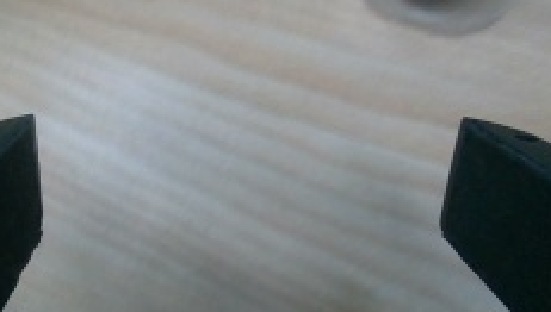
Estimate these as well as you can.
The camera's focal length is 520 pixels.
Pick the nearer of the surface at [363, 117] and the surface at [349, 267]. surface at [349, 267]
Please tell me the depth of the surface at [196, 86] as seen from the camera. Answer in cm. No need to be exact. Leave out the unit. 15
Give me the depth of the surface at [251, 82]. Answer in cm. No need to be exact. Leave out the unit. 16
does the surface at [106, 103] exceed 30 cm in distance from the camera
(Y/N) N.
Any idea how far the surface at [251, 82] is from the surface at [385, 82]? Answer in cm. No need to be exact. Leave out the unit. 4
